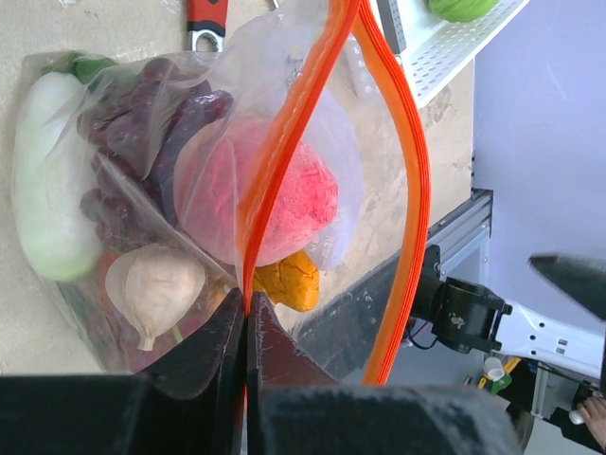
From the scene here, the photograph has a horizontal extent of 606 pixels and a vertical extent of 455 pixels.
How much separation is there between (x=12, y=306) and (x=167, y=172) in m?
0.189

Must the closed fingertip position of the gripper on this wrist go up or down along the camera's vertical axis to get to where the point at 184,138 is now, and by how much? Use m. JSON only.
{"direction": "up", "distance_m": 0.067}

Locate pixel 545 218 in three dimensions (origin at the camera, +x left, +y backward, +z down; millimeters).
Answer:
(-422, -744, -16)

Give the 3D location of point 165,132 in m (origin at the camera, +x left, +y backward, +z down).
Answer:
(0.066, -0.191, -0.046)

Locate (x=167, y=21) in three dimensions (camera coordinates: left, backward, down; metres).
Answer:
(0.107, -0.312, -0.162)

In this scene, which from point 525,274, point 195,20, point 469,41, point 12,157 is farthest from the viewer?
point 525,274

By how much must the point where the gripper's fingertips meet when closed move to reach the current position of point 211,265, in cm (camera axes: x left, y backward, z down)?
(2.4, -4.2, -0.7)

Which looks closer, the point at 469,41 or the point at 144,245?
the point at 144,245

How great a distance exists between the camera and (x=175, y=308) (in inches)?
7.60

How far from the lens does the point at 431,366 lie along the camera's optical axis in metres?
0.783

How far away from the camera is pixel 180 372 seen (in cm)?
7.5

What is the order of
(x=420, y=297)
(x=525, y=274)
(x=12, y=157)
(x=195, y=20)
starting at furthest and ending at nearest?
(x=525, y=274)
(x=420, y=297)
(x=195, y=20)
(x=12, y=157)

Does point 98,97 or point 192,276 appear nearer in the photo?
point 192,276

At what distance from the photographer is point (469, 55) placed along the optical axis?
477 mm

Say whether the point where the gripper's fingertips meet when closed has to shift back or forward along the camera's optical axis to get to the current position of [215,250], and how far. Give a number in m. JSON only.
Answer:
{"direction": "forward", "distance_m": 0.032}

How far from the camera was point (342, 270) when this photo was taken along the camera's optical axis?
1.766ft

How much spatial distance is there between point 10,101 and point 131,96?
114 millimetres

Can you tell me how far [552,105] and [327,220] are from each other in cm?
64.2

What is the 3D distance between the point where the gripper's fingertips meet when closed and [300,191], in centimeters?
4.9

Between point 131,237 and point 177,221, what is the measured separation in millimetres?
38

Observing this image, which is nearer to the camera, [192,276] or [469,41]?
[192,276]

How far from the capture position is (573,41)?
0.614m

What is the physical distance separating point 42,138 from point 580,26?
0.696m

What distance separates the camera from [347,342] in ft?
1.887

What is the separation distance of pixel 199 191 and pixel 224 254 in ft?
0.097

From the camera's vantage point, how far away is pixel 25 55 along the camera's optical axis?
25.2 cm

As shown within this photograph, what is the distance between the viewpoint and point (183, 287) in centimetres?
19.2
